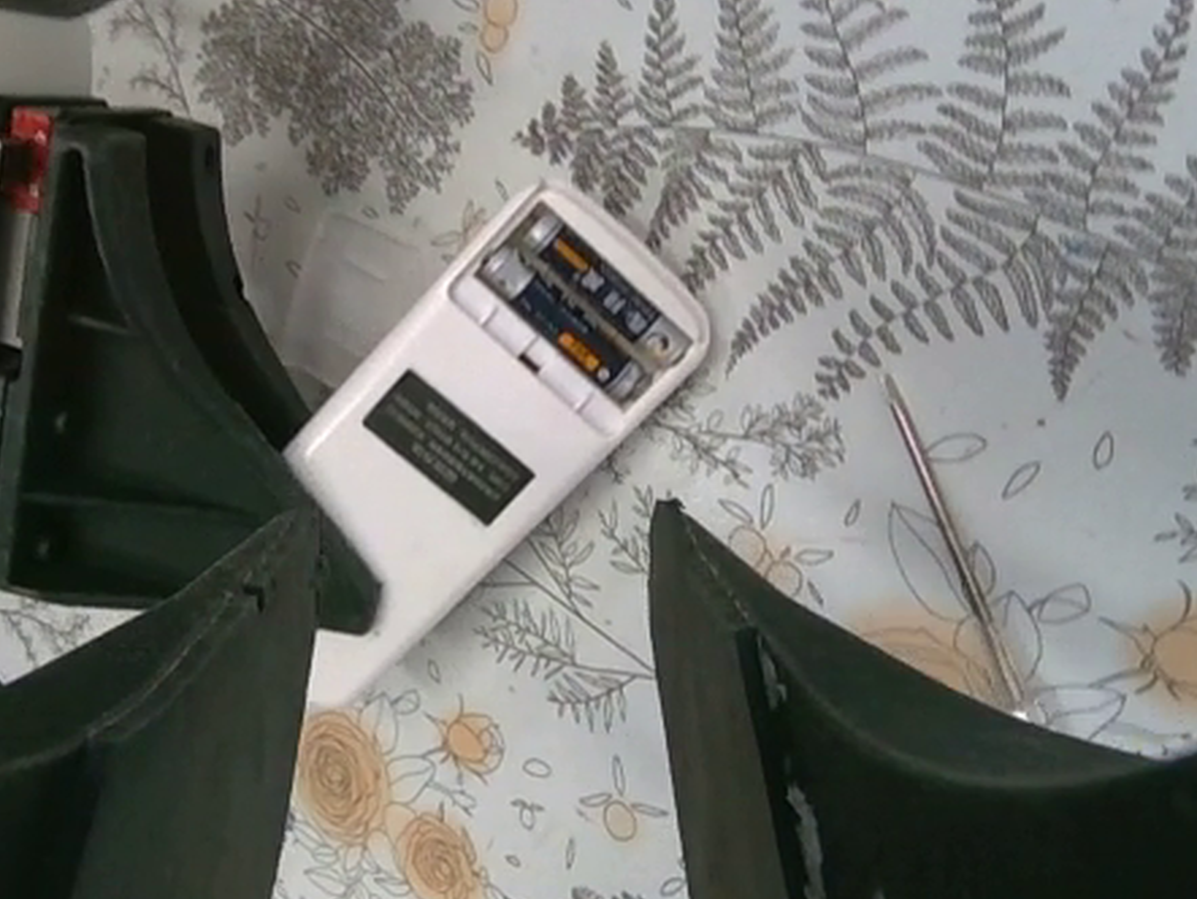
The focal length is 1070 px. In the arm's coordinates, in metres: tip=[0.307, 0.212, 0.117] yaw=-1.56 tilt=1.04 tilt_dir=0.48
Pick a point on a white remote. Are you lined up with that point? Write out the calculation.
White remote: pixel (494, 415)
Where the gripper would land if lowered straight down: (779, 491)
Error right in the picture ≈ -0.050 m
Error up in the picture ≈ 0.017 m
Picture right, in the arm's axes = (cos(yaw), sin(yaw)) = (cos(-1.56), sin(-1.56)) = (0.011, -1.000)
Picture up, in the arm's axes = (-sin(yaw), cos(yaw)) = (1.000, 0.011)
Move = error right × picture right + error up × picture up = -0.050 × (0.011, -1.000) + 0.017 × (1.000, 0.011) = (0.016, 0.050) m
New position = tip + move = (0.307, 0.212) + (0.016, 0.050) = (0.323, 0.262) m
Length of the move = √(0.016² + 0.050²) = 0.052 m
Lined up (within 0.02 m)? 0.052 ≥ 0.02, so no
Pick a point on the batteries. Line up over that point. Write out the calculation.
Batteries: pixel (589, 299)
Where the gripper would land if lowered straight down: (779, 491)
Error right in the picture ≈ -0.031 m
Error up in the picture ≈ 0.041 m
Picture right, in the arm's axes = (cos(yaw), sin(yaw)) = (cos(-1.56), sin(-1.56)) = (0.011, -1.000)
Picture up, in the arm's axes = (-sin(yaw), cos(yaw)) = (1.000, 0.011)
Move = error right × picture right + error up × picture up = -0.031 × (0.011, -1.000) + 0.041 × (1.000, 0.011) = (0.041, 0.031) m
New position = tip + move = (0.307, 0.212) + (0.041, 0.031) = (0.348, 0.243) m
Length of the move = √(0.041² + 0.031²) = 0.051 m
Lined up before the move (within 0.02 m)? 0.051 ≥ 0.02, so no
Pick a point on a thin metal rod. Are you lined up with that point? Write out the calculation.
Thin metal rod: pixel (954, 551)
Where the gripper would land if lowered straight down: (779, 491)
Error right in the picture ≈ 0.036 m
Error up in the picture ≈ -0.009 m
Picture right, in the arm's axes = (cos(yaw), sin(yaw)) = (cos(-1.56), sin(-1.56)) = (0.011, -1.000)
Picture up, in the arm's axes = (-sin(yaw), cos(yaw)) = (1.000, 0.011)
Move = error right × picture right + error up × picture up = 0.036 × (0.011, -1.000) + (-0.009) × (1.000, 0.011) = (-0.009, -0.036) m
New position = tip + move = (0.307, 0.212) + (-0.009, -0.036) = (0.298, 0.176) m
Length of the move = √((-0.009)² + (-0.036)²) = 0.037 m
Lined up (within 0.02 m)? 0.037 ≥ 0.02, so no
